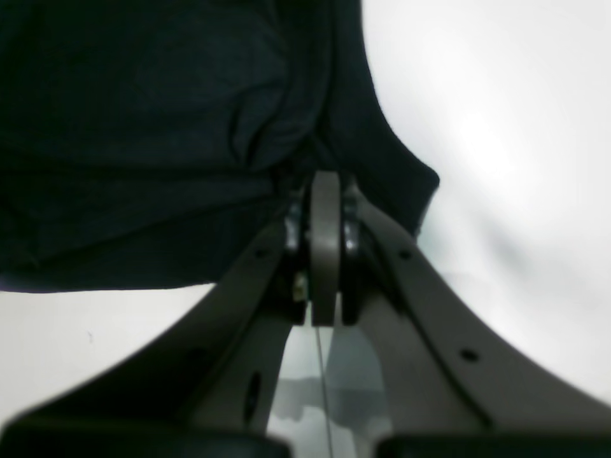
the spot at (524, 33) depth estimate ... 14.3cm
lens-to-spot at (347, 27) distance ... 16.2cm
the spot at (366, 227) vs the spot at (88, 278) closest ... the spot at (366, 227)
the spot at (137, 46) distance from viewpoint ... 19.5cm
